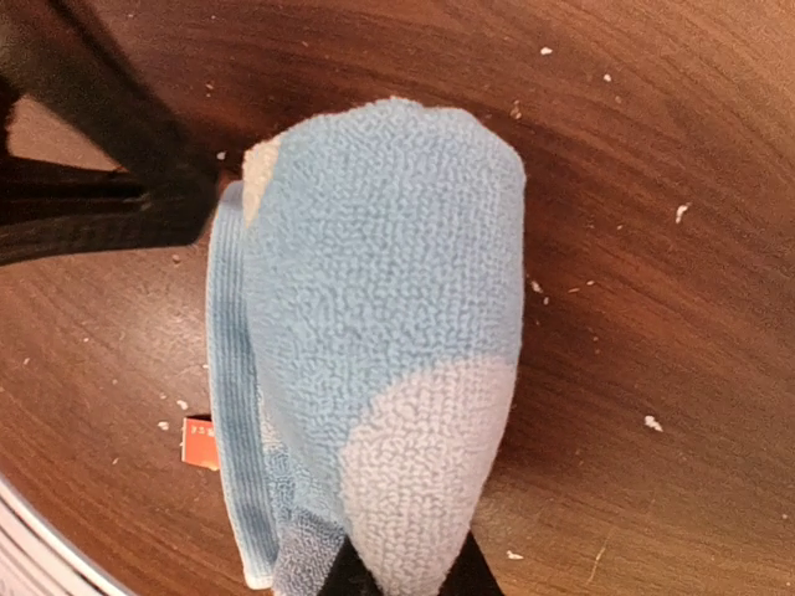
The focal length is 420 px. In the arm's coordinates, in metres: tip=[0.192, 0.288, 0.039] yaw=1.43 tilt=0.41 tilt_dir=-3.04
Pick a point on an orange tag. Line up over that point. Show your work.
Orange tag: at (200, 452)
Going straight down, the gripper lands at: (420, 469)
Gap right in the image ≈ -0.075 m
Gap up in the image ≈ 0.001 m
Image right, in the arm's axes = (cos(yaw), sin(yaw)) = (cos(1.43), sin(1.43)) = (0.140, 0.990)
Image up, in the arm's axes = (-sin(yaw), cos(yaw)) = (-0.990, 0.140)
Move = gap right × image right + gap up × image up = -0.075 × (0.140, 0.990) + 0.001 × (-0.990, 0.140) = (-0.011, -0.074) m
Goal = tip + move = (0.192, 0.288) + (-0.011, -0.074) = (0.181, 0.214) m
Length of the move = √((-0.011)² + (-0.074)²) = 0.075 m
Lined up already (within 0.02 m)? 0.075 ≥ 0.02, so no
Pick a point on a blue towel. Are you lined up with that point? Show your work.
Blue towel: at (365, 286)
Going straight down, the gripper lands at: (420, 469)
Gap right in the image ≈ -0.003 m
Gap up in the image ≈ 0.057 m
Image right, in the arm's axes = (cos(yaw), sin(yaw)) = (cos(1.43), sin(1.43)) = (0.140, 0.990)
Image up, in the arm's axes = (-sin(yaw), cos(yaw)) = (-0.990, 0.140)
Move = gap right × image right + gap up × image up = -0.003 × (0.140, 0.990) + 0.057 × (-0.990, 0.140) = (-0.057, 0.005) m
Goal = tip + move = (0.192, 0.288) + (-0.057, 0.005) = (0.135, 0.293) m
Length of the move = √((-0.057)² + 0.005²) = 0.057 m
Lined up (within 0.02 m)? 0.057 ≥ 0.02, so no
